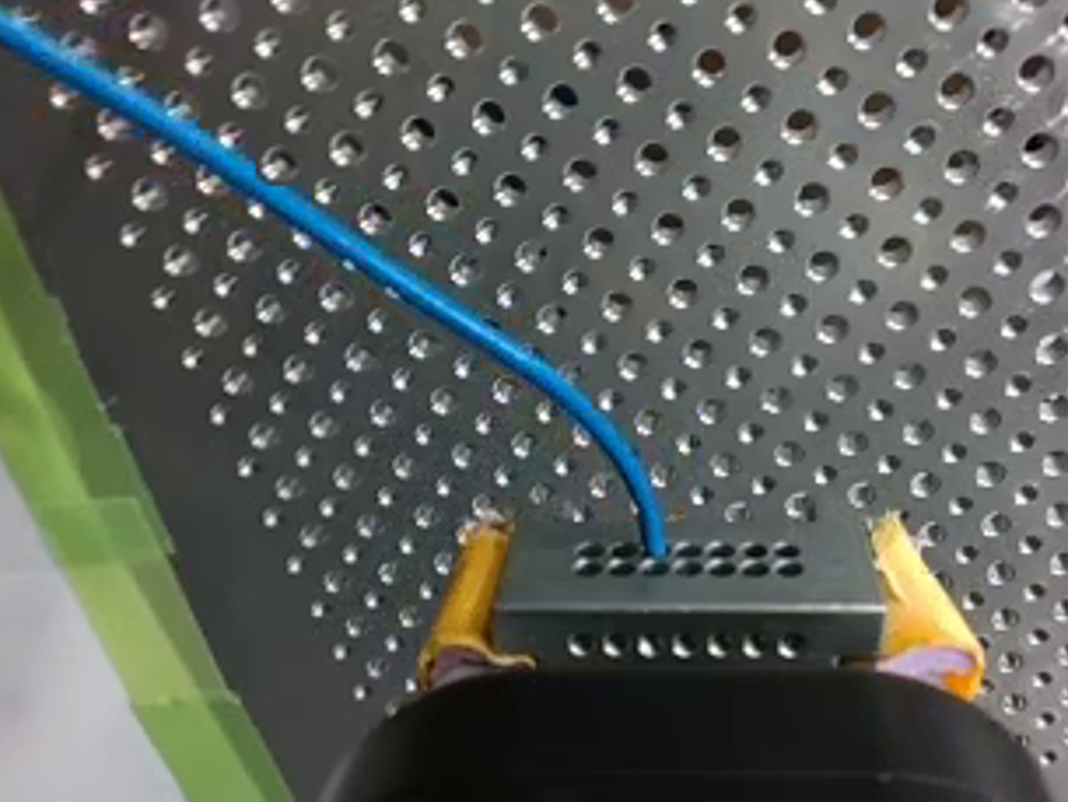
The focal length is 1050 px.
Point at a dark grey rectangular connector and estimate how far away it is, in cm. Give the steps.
Pixel: (761, 597)
Opposite edges: (502, 593), (880, 593)
Apparent size = 880 - 502 = 378 px
True size ≈ 4.0 cm
Depth = focal length × true size / apparent size = 1050 × 4.0 / 378 = 11.1 cm
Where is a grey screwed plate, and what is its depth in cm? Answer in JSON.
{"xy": [933, 225], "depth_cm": 29.2}
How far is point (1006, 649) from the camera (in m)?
0.368
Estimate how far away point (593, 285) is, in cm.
30.5
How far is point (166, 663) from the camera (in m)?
0.387
